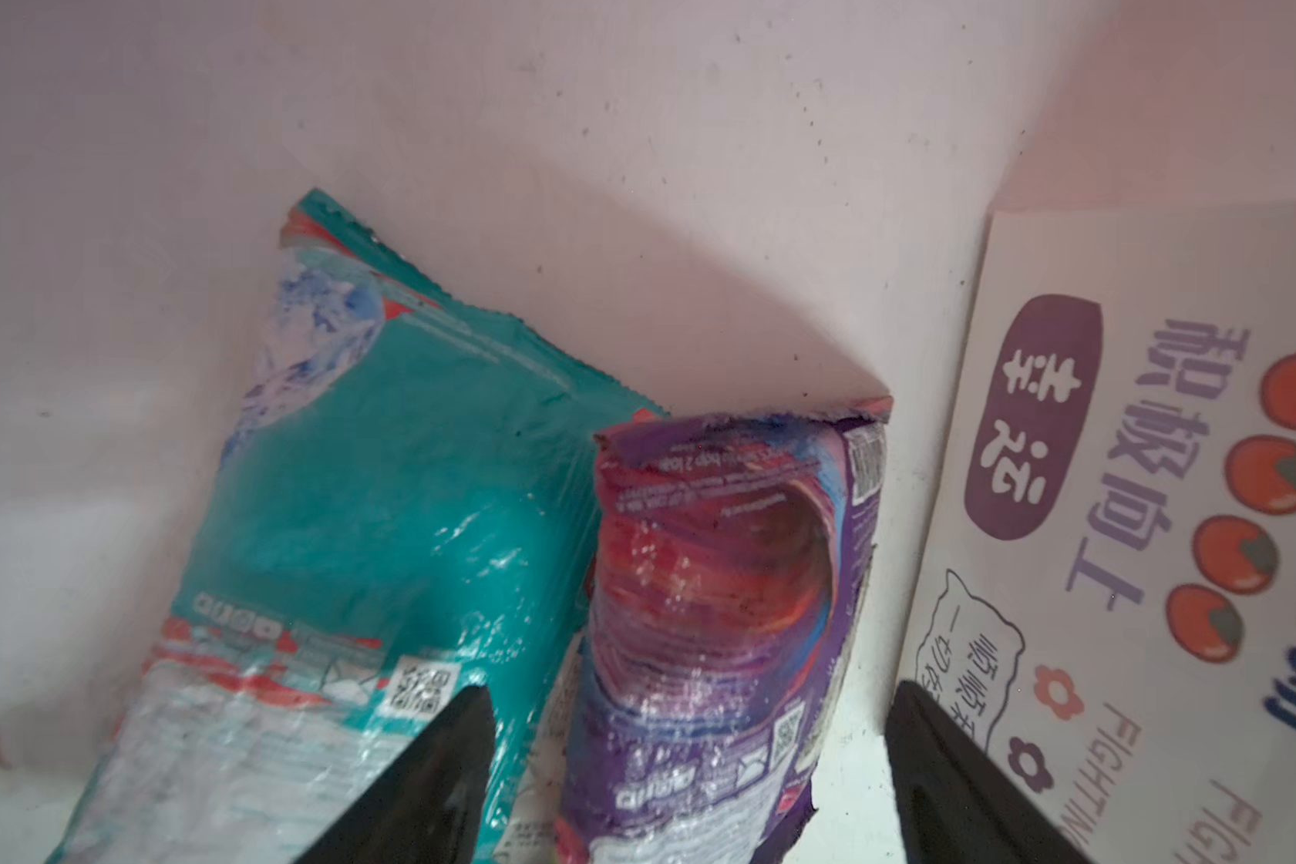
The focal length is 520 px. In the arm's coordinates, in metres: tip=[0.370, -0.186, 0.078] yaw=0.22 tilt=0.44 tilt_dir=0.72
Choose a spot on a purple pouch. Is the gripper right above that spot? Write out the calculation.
Purple pouch: at (722, 581)
Where the gripper would land: (672, 713)
Offset right in the image ≈ 0.011 m
Offset up in the image ≈ 0.023 m
Image right, in the arm's axes = (cos(yaw), sin(yaw)) = (cos(0.22), sin(0.22)) = (0.976, 0.218)
Image up, in the arm's axes = (-sin(yaw), cos(yaw)) = (-0.218, 0.976)
Move = offset right × image right + offset up × image up = 0.011 × (0.976, 0.218) + 0.023 × (-0.218, 0.976) = (0.006, 0.025) m
Target = tip + move = (0.370, -0.186) + (0.006, 0.025) = (0.376, -0.161) m
Distance to move = √(0.006² + 0.025²) = 0.026 m
Lined up (within 0.02 m)? 0.026 ≥ 0.02, so no
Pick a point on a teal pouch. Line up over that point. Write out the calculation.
Teal pouch: at (418, 492)
Where the gripper would land: (672, 713)
Offset right in the image ≈ -0.040 m
Offset up in the image ≈ 0.036 m
Image right, in the arm's axes = (cos(yaw), sin(yaw)) = (cos(0.22), sin(0.22)) = (0.976, 0.218)
Image up, in the arm's axes = (-sin(yaw), cos(yaw)) = (-0.218, 0.976)
Move = offset right × image right + offset up × image up = -0.040 × (0.976, 0.218) + 0.036 × (-0.218, 0.976) = (-0.047, 0.026) m
Target = tip + move = (0.370, -0.186) + (-0.047, 0.026) = (0.323, -0.160) m
Distance to move = √((-0.047)² + 0.026²) = 0.054 m
Lined up before moving (within 0.02 m)? 0.054 ≥ 0.02, so no
